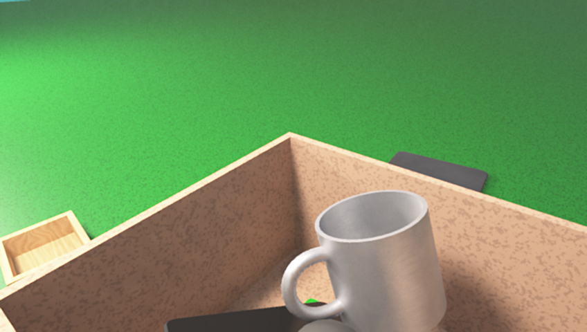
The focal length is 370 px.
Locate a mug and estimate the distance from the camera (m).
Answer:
(374, 267), 0.228 m

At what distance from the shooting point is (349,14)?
2201 mm

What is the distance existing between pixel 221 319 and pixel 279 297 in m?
0.147

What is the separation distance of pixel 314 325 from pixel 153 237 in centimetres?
15.3

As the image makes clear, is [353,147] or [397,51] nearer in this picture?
[353,147]

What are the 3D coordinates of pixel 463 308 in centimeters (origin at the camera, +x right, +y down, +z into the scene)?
(16.4, 13.8, 36.1)

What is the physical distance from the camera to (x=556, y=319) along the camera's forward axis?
1.000ft

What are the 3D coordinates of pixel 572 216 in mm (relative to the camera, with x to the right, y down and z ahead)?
(405, 74, 542)

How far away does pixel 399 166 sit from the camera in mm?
666

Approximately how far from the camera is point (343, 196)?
1.315ft

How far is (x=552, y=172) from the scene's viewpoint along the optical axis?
646 mm

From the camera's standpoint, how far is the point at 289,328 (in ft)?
0.942

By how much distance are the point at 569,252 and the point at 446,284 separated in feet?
0.373

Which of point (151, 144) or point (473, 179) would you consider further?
point (151, 144)

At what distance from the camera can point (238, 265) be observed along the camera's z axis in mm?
411

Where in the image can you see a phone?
[441,170]

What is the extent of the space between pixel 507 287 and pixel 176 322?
27.6 centimetres

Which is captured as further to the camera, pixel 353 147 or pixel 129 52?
pixel 129 52

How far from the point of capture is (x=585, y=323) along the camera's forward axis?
29.1 cm
